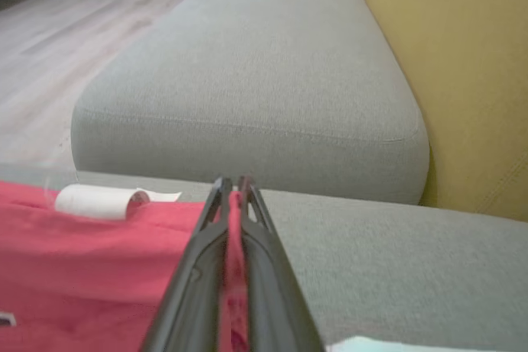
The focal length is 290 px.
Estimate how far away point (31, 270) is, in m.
0.15
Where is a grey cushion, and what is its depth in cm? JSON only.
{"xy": [258, 89], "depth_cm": 42.4}
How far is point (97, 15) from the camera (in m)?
1.88
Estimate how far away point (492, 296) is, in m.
0.19
